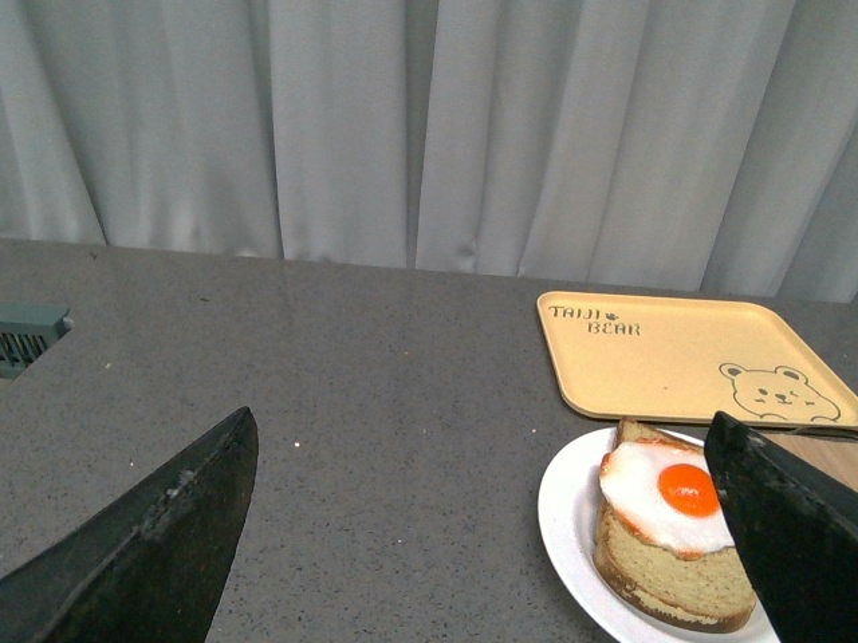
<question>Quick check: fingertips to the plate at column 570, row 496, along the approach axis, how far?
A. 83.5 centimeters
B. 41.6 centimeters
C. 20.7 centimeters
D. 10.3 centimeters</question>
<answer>C. 20.7 centimeters</answer>
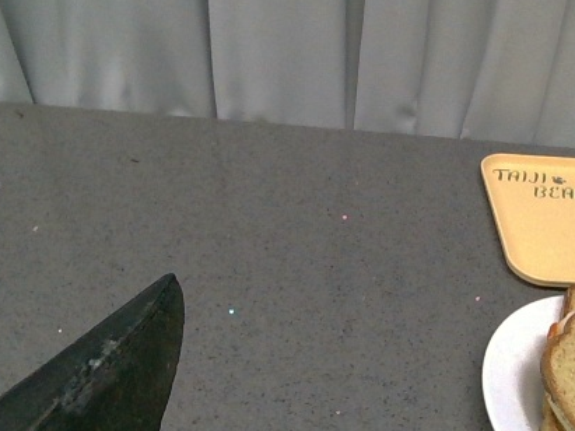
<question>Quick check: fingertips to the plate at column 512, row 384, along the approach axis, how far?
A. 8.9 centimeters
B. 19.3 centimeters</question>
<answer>B. 19.3 centimeters</answer>
